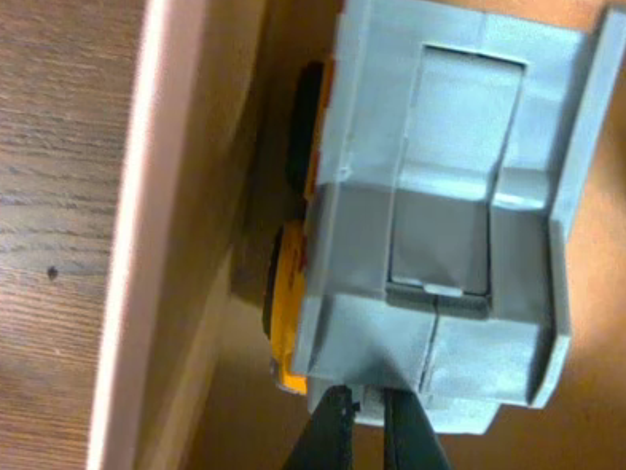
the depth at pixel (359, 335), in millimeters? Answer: approx. 97 mm
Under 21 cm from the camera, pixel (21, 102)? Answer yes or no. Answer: yes
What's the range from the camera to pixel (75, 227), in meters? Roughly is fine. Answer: approx. 0.16 m
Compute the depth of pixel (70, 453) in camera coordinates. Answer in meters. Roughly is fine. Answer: approx. 0.19 m
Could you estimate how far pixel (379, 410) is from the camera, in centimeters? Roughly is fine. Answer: approx. 10 cm
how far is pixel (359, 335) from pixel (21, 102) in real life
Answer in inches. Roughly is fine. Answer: approx. 5 in
